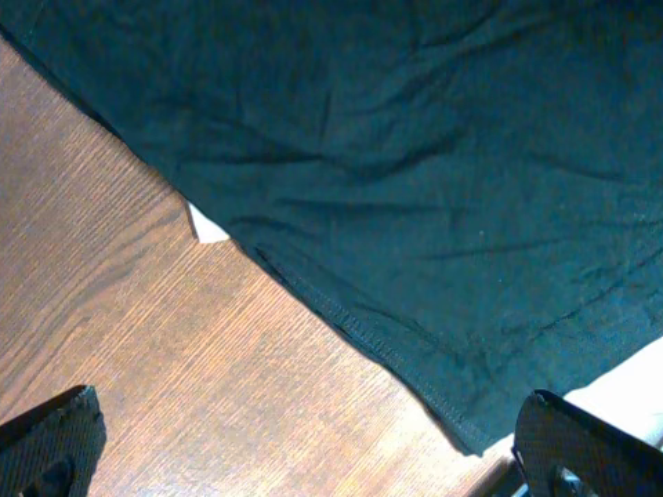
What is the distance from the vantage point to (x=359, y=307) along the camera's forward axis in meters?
0.316

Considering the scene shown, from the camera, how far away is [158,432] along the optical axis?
318 millimetres

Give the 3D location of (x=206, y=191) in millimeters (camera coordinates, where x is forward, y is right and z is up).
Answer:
(287, -81, 37)

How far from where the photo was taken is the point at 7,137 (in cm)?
27.4

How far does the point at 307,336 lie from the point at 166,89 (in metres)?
0.191

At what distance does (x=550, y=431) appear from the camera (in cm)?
8.5

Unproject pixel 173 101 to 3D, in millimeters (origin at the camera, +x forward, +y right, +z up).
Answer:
(277, -100, 93)

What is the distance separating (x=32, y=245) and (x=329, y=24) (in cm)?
24.3

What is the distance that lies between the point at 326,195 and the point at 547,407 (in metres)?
0.227

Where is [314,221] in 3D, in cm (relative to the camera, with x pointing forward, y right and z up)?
(30.1, -1.2, 1.8)

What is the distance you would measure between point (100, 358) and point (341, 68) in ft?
0.843

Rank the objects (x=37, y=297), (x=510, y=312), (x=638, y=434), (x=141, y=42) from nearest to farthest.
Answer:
(x=141, y=42)
(x=37, y=297)
(x=510, y=312)
(x=638, y=434)

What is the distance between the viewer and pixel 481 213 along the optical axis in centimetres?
31.8

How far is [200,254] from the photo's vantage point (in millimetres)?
303

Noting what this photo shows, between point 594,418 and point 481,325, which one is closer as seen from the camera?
point 594,418

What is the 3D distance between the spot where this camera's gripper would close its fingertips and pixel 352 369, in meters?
0.244

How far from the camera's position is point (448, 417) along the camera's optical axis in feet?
1.108

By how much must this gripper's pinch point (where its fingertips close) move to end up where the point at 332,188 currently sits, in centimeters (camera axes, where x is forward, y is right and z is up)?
(20.5, 0.5, 7.5)

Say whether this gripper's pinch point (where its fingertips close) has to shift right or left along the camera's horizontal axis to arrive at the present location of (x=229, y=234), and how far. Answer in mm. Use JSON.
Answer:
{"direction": "left", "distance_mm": 62}

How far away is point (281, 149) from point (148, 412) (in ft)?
0.684

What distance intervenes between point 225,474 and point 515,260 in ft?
0.868

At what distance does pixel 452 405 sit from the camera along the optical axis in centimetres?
33.7

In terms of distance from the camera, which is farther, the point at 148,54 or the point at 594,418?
the point at 148,54

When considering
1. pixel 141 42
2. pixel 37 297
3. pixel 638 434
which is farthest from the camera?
pixel 638 434

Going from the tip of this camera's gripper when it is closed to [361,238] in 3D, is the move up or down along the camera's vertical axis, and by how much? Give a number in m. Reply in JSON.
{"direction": "up", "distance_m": 0.042}

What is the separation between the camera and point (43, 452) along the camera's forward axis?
0.236 feet

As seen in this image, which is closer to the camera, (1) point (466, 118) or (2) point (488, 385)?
(1) point (466, 118)
